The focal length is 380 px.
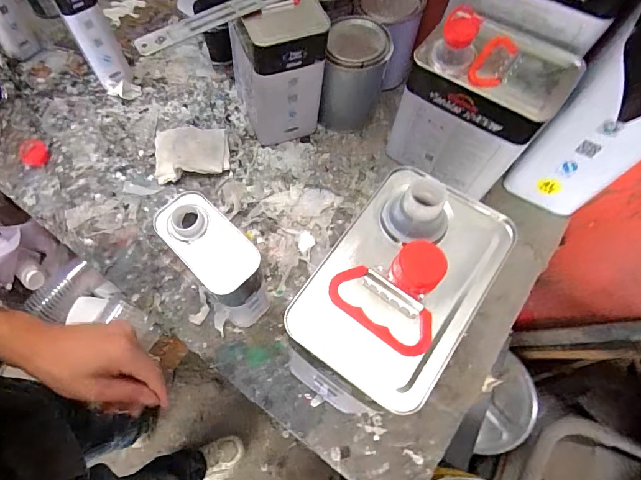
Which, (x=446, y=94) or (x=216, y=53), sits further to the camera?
(x=216, y=53)

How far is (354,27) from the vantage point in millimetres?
571

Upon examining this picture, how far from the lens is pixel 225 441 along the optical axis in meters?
1.136

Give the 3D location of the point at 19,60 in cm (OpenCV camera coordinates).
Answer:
(-58.6, -34.9, 68.2)

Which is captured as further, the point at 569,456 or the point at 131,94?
the point at 569,456

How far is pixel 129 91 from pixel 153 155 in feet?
0.536

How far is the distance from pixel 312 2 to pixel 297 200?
0.261 m

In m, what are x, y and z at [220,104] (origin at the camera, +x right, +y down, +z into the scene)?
(-0.181, -0.239, 0.665)

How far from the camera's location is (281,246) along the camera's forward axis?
1.843 ft

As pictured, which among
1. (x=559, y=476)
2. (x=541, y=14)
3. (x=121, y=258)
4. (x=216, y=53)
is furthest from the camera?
(x=559, y=476)

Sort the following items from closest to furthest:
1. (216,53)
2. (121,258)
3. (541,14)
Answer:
(541,14), (121,258), (216,53)

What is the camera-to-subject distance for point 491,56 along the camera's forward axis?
47.3cm

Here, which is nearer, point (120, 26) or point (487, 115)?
point (487, 115)

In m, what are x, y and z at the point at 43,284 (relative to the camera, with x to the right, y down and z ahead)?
(-0.526, 0.085, 0.661)

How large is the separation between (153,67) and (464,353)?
2.327ft

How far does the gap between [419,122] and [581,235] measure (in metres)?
0.374

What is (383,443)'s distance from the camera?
1.545 feet

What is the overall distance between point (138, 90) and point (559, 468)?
1174 millimetres

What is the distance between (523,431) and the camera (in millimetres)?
906

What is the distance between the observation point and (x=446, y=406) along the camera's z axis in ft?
1.601

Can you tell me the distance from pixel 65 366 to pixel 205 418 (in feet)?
3.365

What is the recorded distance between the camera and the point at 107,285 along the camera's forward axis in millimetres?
703

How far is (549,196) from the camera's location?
1.940 feet
